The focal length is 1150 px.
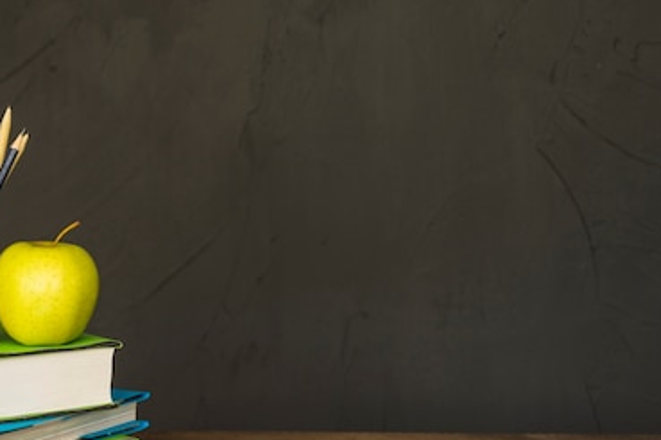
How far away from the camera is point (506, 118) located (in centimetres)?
224

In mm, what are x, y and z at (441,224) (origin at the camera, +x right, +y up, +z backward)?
(215, -9, -2243)

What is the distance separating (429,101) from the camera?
2.24 metres

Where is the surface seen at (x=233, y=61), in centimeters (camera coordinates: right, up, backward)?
(-19, 31, -225)

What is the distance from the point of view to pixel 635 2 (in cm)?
223

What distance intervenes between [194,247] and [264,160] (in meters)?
0.22

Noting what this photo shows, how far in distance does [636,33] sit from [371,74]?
0.51m

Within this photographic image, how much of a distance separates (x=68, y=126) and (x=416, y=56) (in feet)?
2.27

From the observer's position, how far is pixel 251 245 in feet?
7.39

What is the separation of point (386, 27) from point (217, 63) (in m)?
0.33

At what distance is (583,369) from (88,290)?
1410 mm

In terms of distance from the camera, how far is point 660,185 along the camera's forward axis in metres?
2.23

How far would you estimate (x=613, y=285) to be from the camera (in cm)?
224

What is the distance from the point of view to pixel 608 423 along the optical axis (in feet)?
7.37

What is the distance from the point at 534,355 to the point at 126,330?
80cm

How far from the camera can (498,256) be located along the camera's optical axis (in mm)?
2239

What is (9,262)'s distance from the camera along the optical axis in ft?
3.43

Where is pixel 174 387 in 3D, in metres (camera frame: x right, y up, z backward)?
(-0.31, -0.33, -2.27)
